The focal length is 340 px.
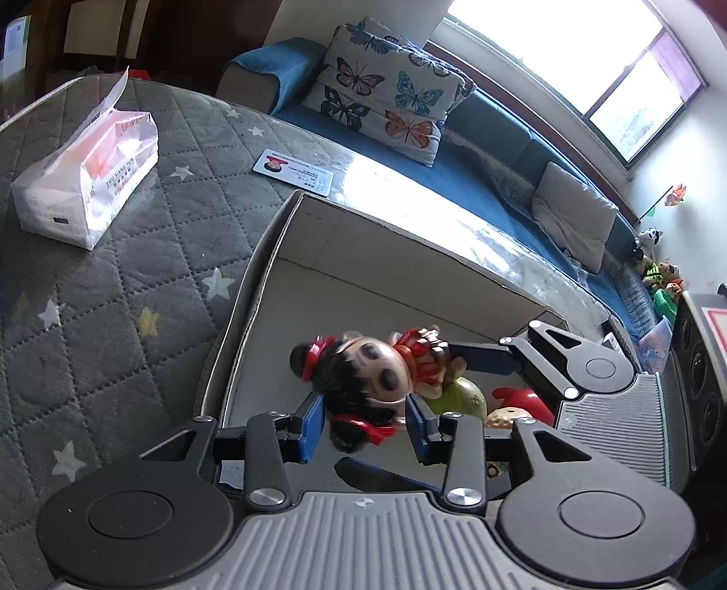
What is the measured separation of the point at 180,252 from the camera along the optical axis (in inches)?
9.00

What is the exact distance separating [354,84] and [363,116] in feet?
0.516

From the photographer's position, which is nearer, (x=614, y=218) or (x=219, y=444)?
(x=219, y=444)

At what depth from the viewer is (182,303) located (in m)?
0.210

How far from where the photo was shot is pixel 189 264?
0.227 m

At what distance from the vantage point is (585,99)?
5.950 feet

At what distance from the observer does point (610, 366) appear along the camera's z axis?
15.0cm

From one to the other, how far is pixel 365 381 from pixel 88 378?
0.552 ft

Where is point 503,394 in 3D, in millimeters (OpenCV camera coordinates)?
(115, 63, 263)

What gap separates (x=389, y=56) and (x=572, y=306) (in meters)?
1.251

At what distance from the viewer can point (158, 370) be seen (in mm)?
180

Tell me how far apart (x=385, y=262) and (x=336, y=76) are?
1319 mm

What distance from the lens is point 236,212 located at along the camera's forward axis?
0.276 metres

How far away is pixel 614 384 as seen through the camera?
13.8cm

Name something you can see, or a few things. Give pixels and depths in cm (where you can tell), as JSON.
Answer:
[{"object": "open cardboard box", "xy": [277, 245]}, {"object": "grey quilted table", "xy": [113, 295], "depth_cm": 18.5}, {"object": "red toy", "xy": [522, 403], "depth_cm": 24.6}, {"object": "yellow-green ball", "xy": [468, 395], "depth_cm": 21.2}, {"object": "red outfit", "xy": [430, 366], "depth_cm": 19.3}, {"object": "card", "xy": [293, 171], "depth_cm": 34.2}]

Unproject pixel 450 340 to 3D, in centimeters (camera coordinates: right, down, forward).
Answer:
(7.8, 2.0, 30.6)

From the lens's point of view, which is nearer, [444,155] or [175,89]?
[175,89]

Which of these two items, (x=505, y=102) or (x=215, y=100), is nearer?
(x=215, y=100)
